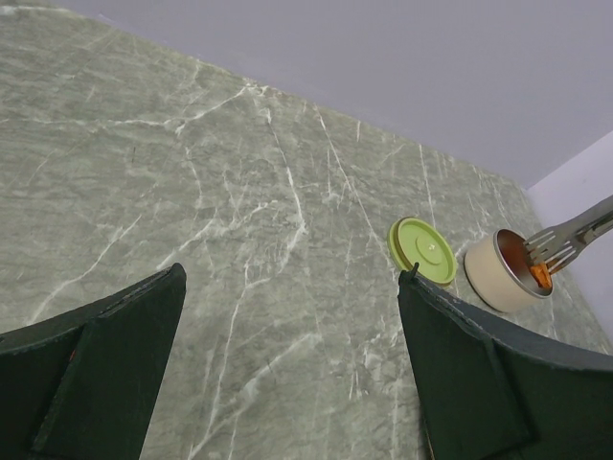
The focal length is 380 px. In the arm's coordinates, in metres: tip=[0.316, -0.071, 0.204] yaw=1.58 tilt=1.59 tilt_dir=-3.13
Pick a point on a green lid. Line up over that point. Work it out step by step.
Green lid: at (414, 241)
Where the gripper would land: (172, 401)
Gap right in the picture ≈ 0.272 m
Gap up in the picture ≈ 0.248 m
Picture right, in the arm's axes = (cos(yaw), sin(yaw)) = (cos(1.58), sin(1.58)) = (-0.009, 1.000)
Picture up, in the arm's axes = (-sin(yaw), cos(yaw)) = (-1.000, -0.009)
Move = gap right × picture right + gap up × picture up = 0.272 × (-0.009, 1.000) + 0.248 × (-1.000, -0.009) = (-0.250, 0.270) m
Goal = tip + move = (0.316, -0.071) + (-0.250, 0.270) = (0.066, 0.199) m
Distance to move = √((-0.250)² + 0.270²) = 0.368 m
Lined up before the move (within 0.02 m)? 0.368 ≥ 0.02, so no
